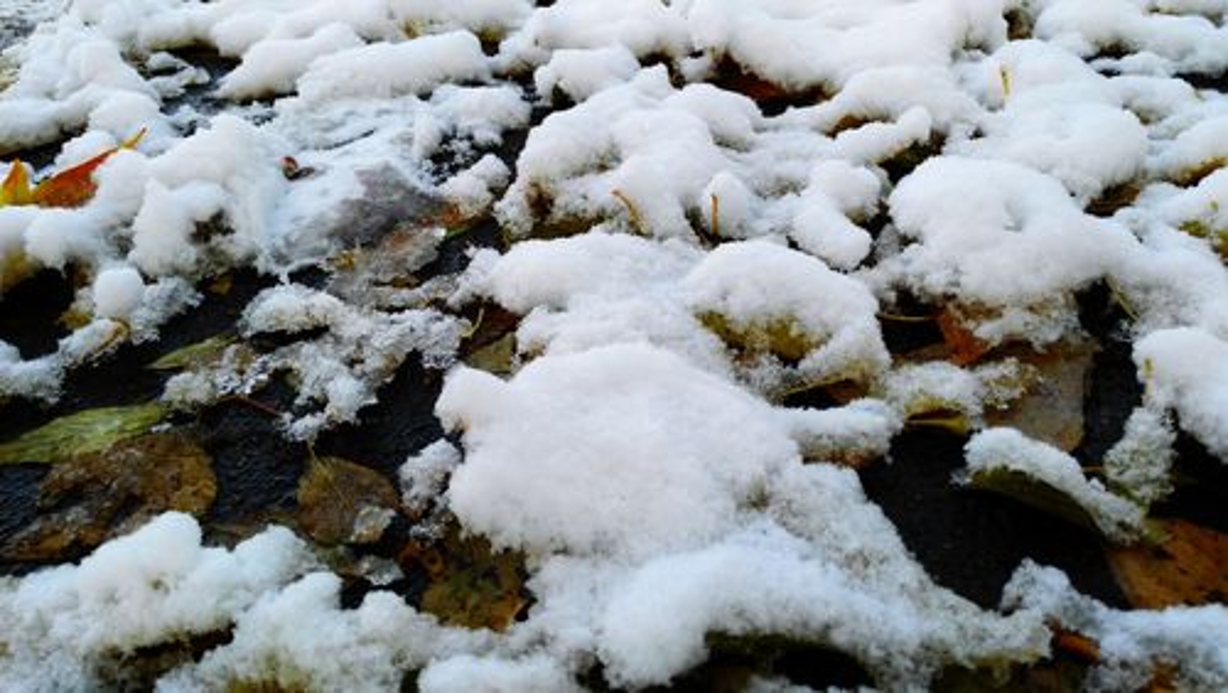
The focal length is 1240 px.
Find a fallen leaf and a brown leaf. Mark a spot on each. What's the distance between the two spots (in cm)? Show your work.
Fallen leaf: at (1032, 495), depth ~ 47.6 cm
Brown leaf: at (470, 581), depth ~ 47.0 cm
Difference in the image plane ~ 21.7 cm
Depth difference = 47.6 - 47.0 = 0.6 cm
Total distance = sqrt(difference in the image plane**2 + depth difference**2) = sqrt(21.7**2 + 0.6**2) = 21.7 cm
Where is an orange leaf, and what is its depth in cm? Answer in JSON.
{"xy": [77, 180], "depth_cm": 68.1}
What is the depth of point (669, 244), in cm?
61.8
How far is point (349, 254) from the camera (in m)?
0.651
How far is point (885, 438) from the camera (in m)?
0.507
